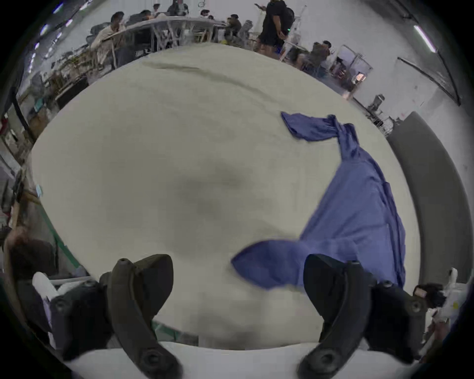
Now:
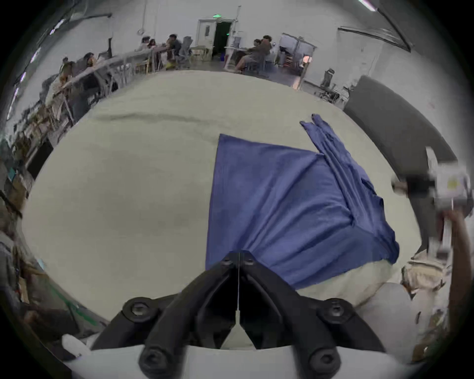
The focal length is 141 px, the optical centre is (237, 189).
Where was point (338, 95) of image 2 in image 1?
[382, 123]
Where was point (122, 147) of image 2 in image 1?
[170, 92]
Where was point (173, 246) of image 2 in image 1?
[209, 212]
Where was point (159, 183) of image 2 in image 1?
[208, 136]
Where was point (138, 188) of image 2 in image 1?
[181, 134]
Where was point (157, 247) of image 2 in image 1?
[188, 207]
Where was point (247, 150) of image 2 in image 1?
[306, 136]
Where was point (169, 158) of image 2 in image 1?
[225, 116]
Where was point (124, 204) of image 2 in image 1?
[158, 147]
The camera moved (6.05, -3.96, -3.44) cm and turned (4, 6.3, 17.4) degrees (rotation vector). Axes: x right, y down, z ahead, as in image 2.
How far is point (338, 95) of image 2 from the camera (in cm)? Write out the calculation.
Match in image 1: (382, 123)
Lens distortion: too large to triangulate
Depth by eye ≈ 353.5 cm
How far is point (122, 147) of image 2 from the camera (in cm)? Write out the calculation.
Match in image 1: (170, 92)
Lens distortion: too large to triangulate
Depth by eye ≈ 28.4 cm
